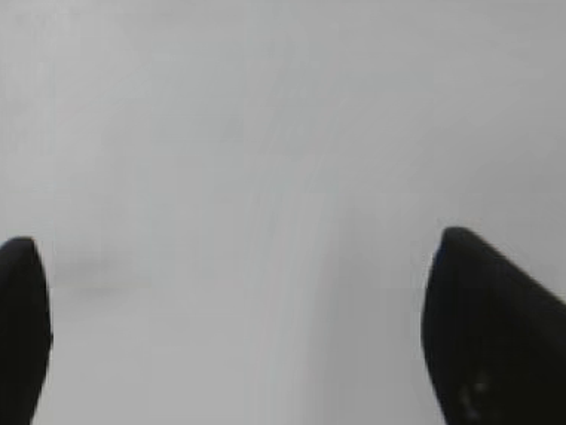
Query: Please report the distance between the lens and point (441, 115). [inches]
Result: 15.5 in from the camera.
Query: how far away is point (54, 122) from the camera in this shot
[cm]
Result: 38.3 cm from the camera.
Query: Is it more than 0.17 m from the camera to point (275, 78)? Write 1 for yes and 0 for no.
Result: 1
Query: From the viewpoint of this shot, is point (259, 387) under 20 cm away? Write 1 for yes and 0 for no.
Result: 0
